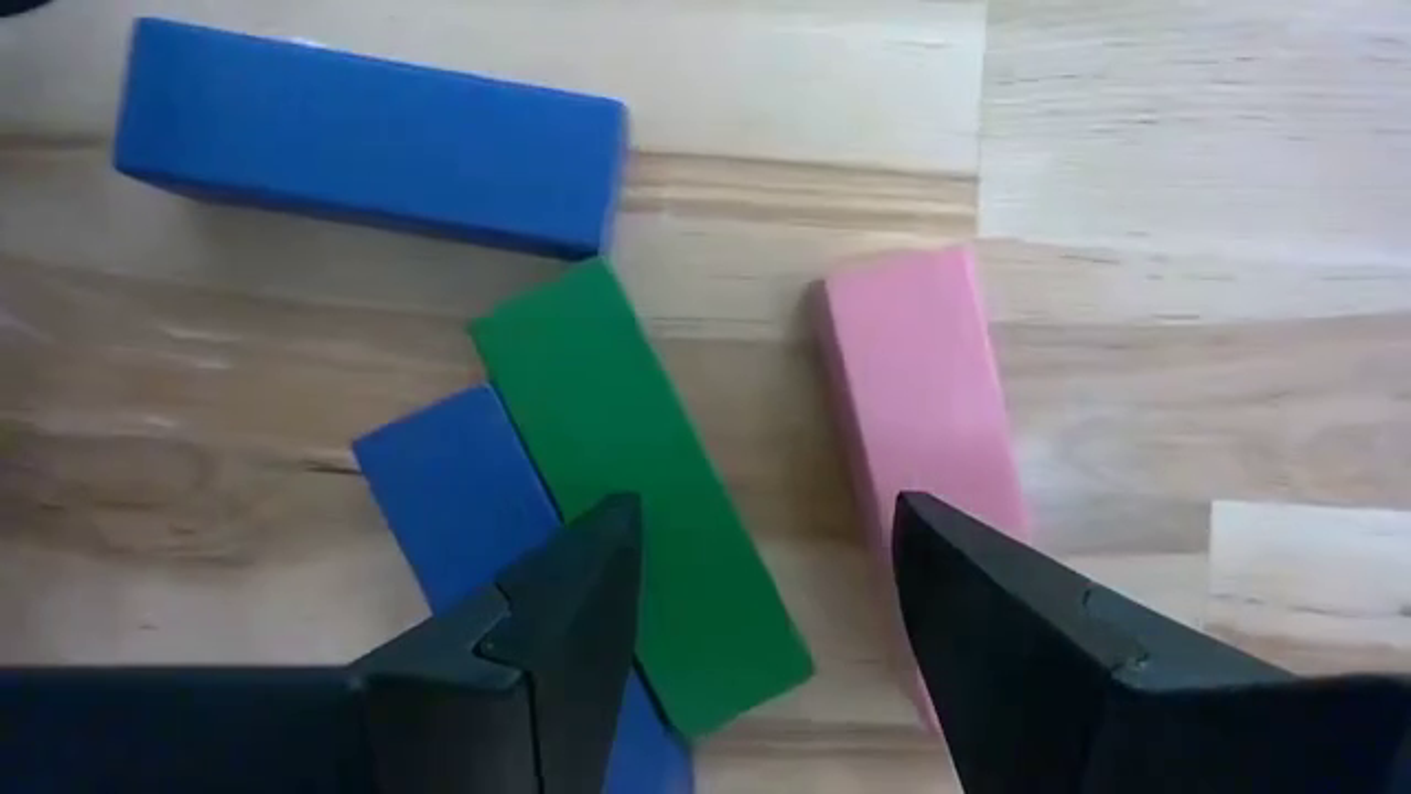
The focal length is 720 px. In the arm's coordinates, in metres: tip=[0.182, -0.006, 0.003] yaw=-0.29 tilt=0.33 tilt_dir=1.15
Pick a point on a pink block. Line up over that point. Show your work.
Pink block: pixel (922, 420)
Going straight down, the gripper lands at: (761, 506)
Error right in the image ≈ 0.025 m
Error up in the image ≈ 0.016 m
Image right, in the arm's axes = (cos(yaw), sin(yaw)) = (cos(-0.29), sin(-0.29)) = (0.958, -0.286)
Image up, in the arm's axes = (-sin(yaw), cos(yaw)) = (0.286, 0.958)
Move = error right * image right + error up * image up = 0.025 * (0.958, -0.286) + 0.016 * (0.286, 0.958) = (0.029, 0.008) m
Target = tip + move = (0.182, -0.006) + (0.029, 0.008) = (0.211, 0.002) m
Length of the move = sqrt(0.029^2 + 0.008^2) = 0.030 m
Lined up before the move (within 0.02 m)? 0.030 >= 0.02, so no
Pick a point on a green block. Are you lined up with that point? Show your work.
Green block: pixel (682, 530)
Going straight down, the gripper lands at: (761, 506)
Error right in the image ≈ -0.015 m
Error up in the image ≈ 0.000 m
Image right, in the arm's axes = (cos(yaw), sin(yaw)) = (cos(-0.29), sin(-0.29)) = (0.958, -0.286)
Image up, in the arm's axes = (-sin(yaw), cos(yaw)) = (0.286, 0.958)
Move = error right * image right + error up * image up = -0.015 * (0.958, -0.286) + 0.000 * (0.286, 0.958) = (-0.014, 0.004) m
Target = tip + move = (0.182, -0.006) + (-0.014, 0.004) = (0.168, -0.002) m
Length of the move = sqrt((-0.014)^2 + 0.004^2) = 0.015 m
Lined up (within 0.02 m)? 0.015 < 0.02, so yes
